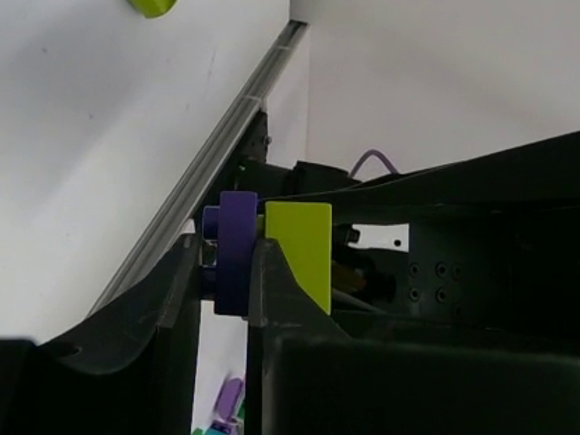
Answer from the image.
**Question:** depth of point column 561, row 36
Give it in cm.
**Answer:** Approximately 67.5 centimetres

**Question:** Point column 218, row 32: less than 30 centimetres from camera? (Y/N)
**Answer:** N

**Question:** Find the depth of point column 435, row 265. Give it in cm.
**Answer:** Approximately 22.2 centimetres

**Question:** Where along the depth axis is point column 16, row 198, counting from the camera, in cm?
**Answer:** Approximately 28.6 centimetres

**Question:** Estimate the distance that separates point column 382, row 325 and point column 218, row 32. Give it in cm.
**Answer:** Approximately 38.0 centimetres

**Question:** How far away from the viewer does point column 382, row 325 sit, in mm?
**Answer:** Approximately 181 millimetres

